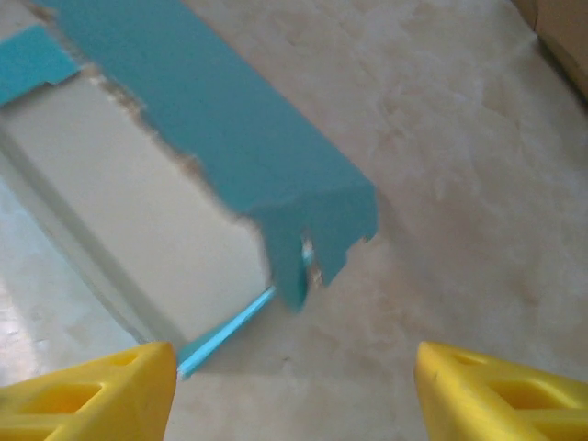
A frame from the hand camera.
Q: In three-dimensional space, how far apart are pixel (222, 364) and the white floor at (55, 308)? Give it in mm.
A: 91 mm.
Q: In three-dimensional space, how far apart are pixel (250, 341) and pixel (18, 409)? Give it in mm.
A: 135 mm.
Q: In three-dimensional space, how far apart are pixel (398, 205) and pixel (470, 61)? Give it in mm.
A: 144 mm.
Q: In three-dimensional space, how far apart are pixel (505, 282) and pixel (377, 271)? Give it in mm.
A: 82 mm.
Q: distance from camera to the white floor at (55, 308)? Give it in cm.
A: 18.4 cm.
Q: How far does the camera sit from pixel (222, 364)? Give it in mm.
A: 185 mm.
